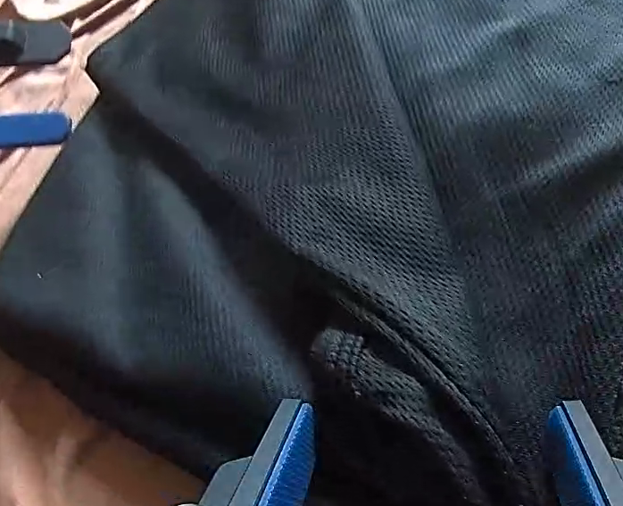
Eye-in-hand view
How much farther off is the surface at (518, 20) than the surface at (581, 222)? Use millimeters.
59 mm.

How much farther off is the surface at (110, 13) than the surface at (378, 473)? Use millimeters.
284 mm.

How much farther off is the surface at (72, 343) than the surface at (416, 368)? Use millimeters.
67 mm.

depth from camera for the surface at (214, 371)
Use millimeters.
170 mm.

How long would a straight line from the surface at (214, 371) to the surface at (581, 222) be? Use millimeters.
125 mm.

